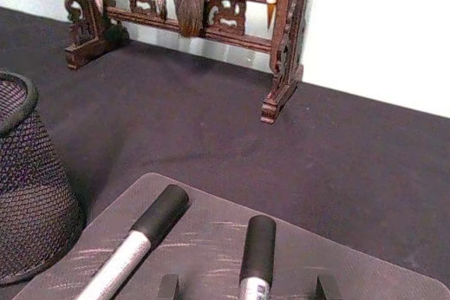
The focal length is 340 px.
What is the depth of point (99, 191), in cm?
26.2
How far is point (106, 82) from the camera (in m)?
0.388
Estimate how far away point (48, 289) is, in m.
0.201
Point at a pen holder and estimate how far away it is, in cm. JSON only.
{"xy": [4, 187], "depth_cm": 16.9}
